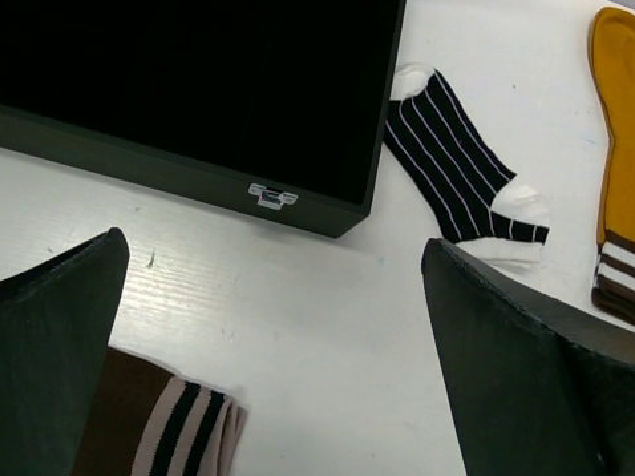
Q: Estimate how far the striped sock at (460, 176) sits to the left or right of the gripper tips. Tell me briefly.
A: From here, 5.7 inches right.
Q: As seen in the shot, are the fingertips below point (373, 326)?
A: No.
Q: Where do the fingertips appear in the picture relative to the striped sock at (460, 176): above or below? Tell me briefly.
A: In the picture, the fingertips are below the striped sock at (460, 176).
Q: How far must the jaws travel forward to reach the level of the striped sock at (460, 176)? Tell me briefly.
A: Approx. 8.2 inches.
